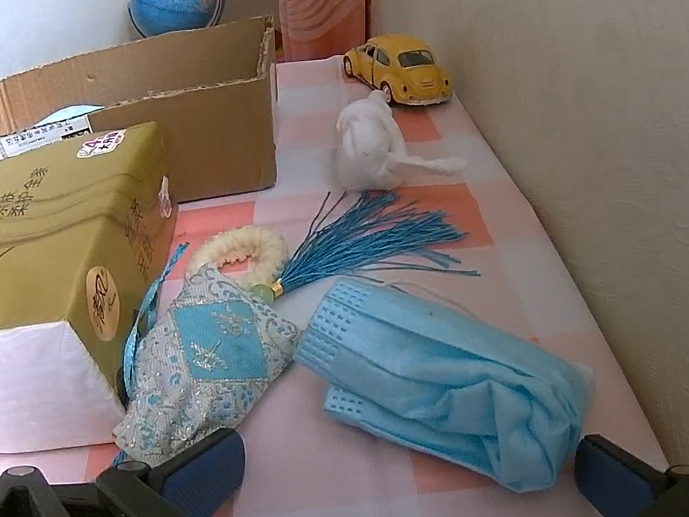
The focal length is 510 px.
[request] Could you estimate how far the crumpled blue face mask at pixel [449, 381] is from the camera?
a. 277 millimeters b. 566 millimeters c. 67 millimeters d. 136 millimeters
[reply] d.
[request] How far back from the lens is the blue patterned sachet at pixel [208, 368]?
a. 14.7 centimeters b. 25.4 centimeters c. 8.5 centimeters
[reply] a.
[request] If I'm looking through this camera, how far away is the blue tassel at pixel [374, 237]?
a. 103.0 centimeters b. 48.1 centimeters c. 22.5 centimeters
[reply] c.
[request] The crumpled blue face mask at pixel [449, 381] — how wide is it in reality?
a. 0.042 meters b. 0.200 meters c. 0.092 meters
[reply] a.
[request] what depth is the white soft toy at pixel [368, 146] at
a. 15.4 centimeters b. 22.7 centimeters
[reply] b.
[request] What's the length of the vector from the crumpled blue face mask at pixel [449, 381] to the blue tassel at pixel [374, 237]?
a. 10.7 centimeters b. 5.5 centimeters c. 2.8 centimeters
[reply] a.
